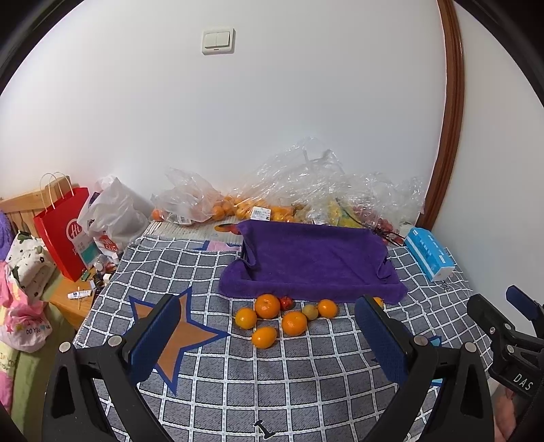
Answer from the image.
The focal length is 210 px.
**Please tell me the depth of the surface at (102, 170) as seen from the camera. In mm, please. Leave out the unit.**
555

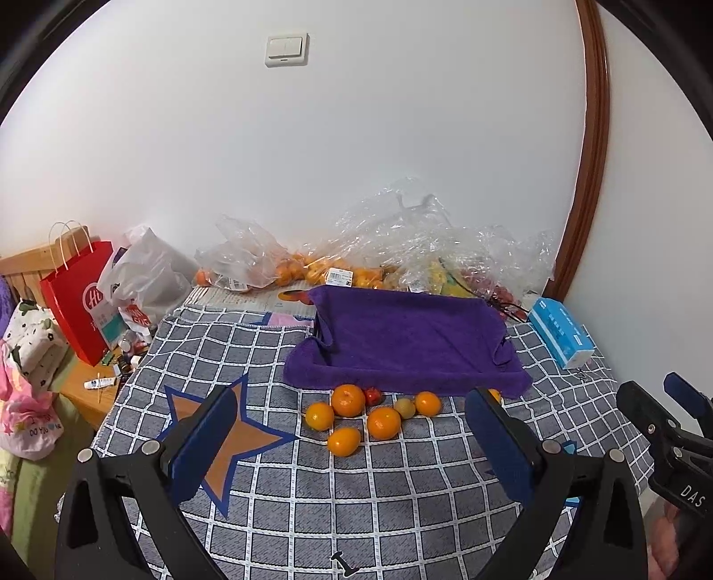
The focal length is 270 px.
**Please tell me the depth of the surface at (129, 427) as seen from the camera. In mm, please. Leave out the unit.**
243

